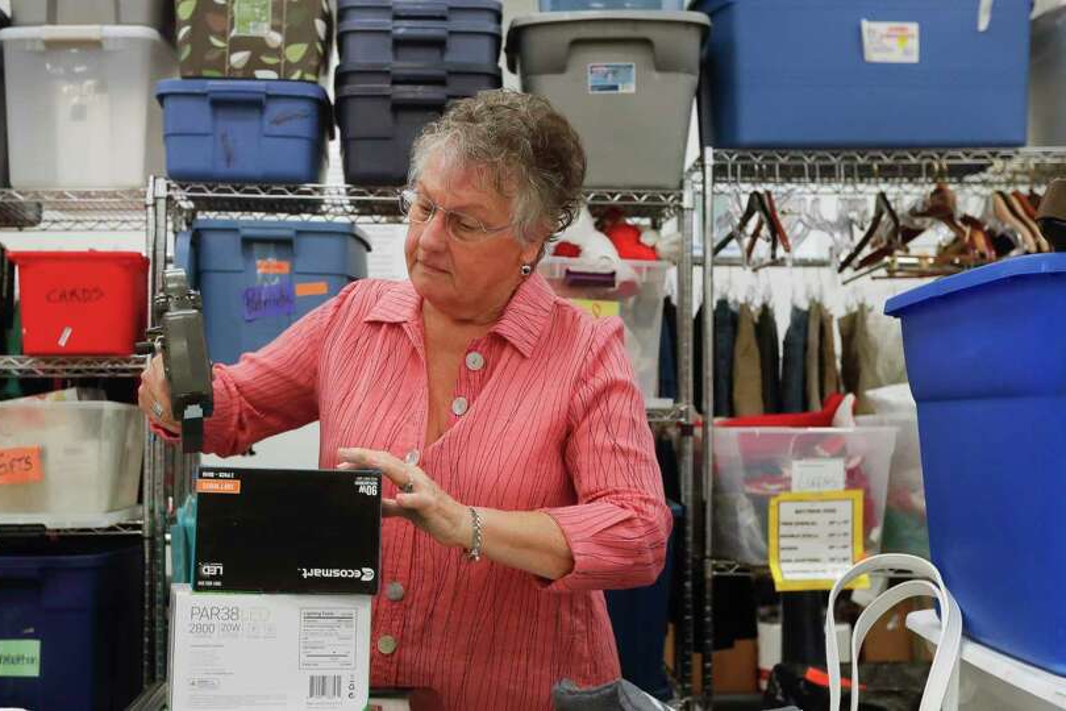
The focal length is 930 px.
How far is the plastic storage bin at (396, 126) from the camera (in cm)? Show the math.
Endpoints: (336, 98), (456, 98)
True size ≈ 31.6 cm
Size in the image = 456 − 336 = 120 px
Depth = focal length × true size ÷ size in the image = 930 × 31.6 ÷ 120 = 244.9 cm
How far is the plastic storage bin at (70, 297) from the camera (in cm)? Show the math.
Endpoints: (19, 303), (148, 303)
True size ≈ 32.4 cm
Size in the image = 148 − 19 = 129 px
Depth = focal length × true size ÷ size in the image = 930 × 32.4 ÷ 129 = 233.6 cm
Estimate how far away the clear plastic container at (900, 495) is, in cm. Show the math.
Endpoints: (886, 415), (904, 553)
True size ≈ 35.1 cm
Size in the image = √((904 − 886)² + (553 − 415)²) = 139 px
Depth = focal length × true size ÷ size in the image = 930 × 35.1 ÷ 139 = 234.8 cm
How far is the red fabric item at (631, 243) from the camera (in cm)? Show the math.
Endpoints: (613, 222), (645, 261)
True size ≈ 13.7 cm
Size in the image = √((645 − 613)² + (261 − 222)²) = 50 px
Depth = focal length × true size ÷ size in the image = 930 × 13.7 ÷ 50 = 254.8 cm
